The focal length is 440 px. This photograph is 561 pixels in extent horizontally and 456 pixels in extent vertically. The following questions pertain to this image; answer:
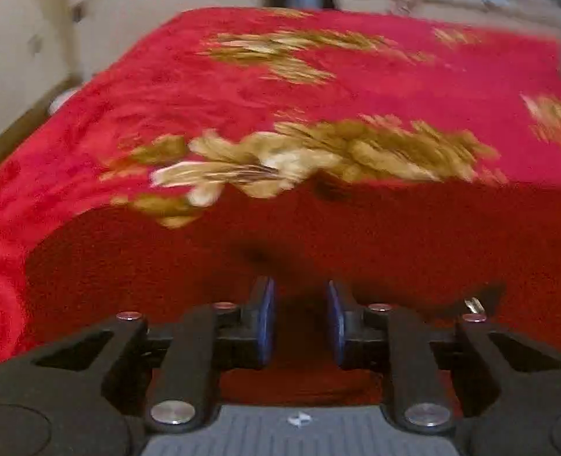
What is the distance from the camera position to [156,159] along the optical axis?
465 mm

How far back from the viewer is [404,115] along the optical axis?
0.571 m

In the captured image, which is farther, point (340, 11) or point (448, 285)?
point (340, 11)

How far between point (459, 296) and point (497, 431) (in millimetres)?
242

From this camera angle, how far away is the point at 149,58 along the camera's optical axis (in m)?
0.812

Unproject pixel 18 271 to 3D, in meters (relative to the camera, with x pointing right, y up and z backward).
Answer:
(-0.211, -0.040, -0.304)

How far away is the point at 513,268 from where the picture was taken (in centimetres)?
30.1

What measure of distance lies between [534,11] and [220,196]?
6.590ft

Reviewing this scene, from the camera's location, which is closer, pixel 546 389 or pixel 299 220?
pixel 546 389

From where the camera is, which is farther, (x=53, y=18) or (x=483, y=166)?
(x=53, y=18)

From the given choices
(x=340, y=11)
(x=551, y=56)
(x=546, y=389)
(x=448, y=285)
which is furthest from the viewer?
(x=340, y=11)

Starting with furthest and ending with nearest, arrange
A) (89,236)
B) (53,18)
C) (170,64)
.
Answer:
(53,18) > (170,64) > (89,236)

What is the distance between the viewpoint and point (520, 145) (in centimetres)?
50.0

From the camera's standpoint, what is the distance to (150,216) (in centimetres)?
37.3

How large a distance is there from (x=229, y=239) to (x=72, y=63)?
73.12 inches

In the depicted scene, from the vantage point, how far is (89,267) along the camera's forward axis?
1.001 feet

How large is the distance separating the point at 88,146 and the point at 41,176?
0.082 meters

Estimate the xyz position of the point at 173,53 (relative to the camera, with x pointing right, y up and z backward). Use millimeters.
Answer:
(-228, 359, -837)

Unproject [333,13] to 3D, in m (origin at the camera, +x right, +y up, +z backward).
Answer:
(0.162, 0.660, -1.220)

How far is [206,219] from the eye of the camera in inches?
14.46

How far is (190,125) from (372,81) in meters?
0.325

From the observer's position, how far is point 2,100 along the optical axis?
4.530 feet

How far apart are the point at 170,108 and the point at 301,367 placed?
0.457 meters
